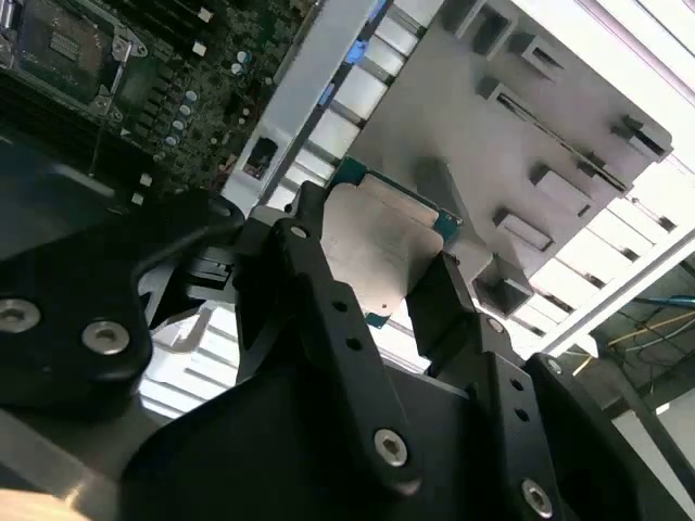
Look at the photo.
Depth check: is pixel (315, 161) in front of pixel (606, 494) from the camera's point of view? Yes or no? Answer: No.
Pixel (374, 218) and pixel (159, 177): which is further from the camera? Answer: Pixel (159, 177).
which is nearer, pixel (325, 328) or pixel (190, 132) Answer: Pixel (325, 328).
